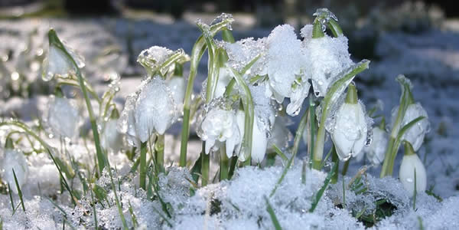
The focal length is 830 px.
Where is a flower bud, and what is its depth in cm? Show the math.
Location: (349, 126)
Opposite edges: (346, 159), (353, 85)
Size in pixels = √((353 − 346)² + (159 − 85)²) = 74 px
Physical size ≈ 2.4 cm
Distance from the camera = focal length × physical size / size in pixels = 830 × 2.4 / 74 = 26.9 cm
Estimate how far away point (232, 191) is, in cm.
25.5
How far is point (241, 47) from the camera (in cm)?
27.8
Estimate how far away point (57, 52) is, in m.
0.303
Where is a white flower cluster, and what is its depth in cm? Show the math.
Location: (291, 63)
Opposite edges: (229, 60), (349, 66)
Size in pixels = √((349 − 229)² + (66 − 60)²) = 120 px
Physical size ≈ 3.9 cm
Distance from the camera = focal length × physical size / size in pixels = 830 × 3.9 / 120 = 27.0 cm
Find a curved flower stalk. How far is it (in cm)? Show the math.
Location: (193, 72)
Opposite edges: (179, 164), (222, 14)
Size in pixels = √((222 − 179)² + (164 − 14)²) = 156 px
Physical size ≈ 5.3 cm
Distance from the camera = focal length × physical size / size in pixels = 830 × 5.3 / 156 = 28.2 cm
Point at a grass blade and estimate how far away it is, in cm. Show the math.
Location: (323, 188)
Opposite edges: (310, 211), (336, 164)
Size in pixels = √((336 − 310)² + (211 − 164)²) = 54 px
Physical size ≈ 1.7 cm
Distance from the camera = focal length × physical size / size in pixels = 830 × 1.7 / 54 = 26.1 cm
